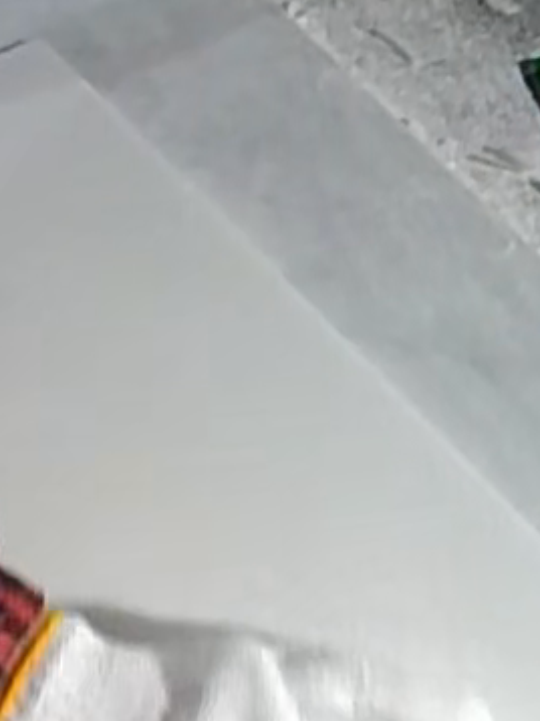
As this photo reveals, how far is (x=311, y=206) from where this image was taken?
54.0cm

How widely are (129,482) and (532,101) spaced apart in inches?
11.25

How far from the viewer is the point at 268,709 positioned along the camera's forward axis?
342mm

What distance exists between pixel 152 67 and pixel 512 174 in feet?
0.649

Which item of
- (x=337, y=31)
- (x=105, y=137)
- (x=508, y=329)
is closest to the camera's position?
(x=508, y=329)

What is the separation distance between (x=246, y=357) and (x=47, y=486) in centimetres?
11.2

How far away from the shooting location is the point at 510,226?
54.5 centimetres

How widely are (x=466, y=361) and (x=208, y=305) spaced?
0.391 feet

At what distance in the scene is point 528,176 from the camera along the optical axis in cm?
57.1

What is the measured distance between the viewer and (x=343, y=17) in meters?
0.645

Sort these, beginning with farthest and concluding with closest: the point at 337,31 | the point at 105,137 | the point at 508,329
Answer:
the point at 337,31, the point at 105,137, the point at 508,329

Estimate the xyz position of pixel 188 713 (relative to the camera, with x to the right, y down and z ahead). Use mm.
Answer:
(-24, 100, 334)

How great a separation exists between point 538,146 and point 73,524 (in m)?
0.295

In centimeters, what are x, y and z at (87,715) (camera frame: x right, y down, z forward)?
(-5.2, 10.1, 33.2)

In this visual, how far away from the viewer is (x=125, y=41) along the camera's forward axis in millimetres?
620

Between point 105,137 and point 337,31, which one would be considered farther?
point 337,31

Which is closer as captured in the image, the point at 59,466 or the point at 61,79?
the point at 59,466

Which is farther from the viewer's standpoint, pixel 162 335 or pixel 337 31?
pixel 337 31

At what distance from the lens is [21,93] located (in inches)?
23.21

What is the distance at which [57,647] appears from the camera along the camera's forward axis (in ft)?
1.113

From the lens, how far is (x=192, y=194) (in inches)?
21.52

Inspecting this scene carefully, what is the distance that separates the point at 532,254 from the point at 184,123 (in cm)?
18.1

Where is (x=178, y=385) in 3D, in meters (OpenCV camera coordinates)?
(-0.043, 0.011, 0.531)
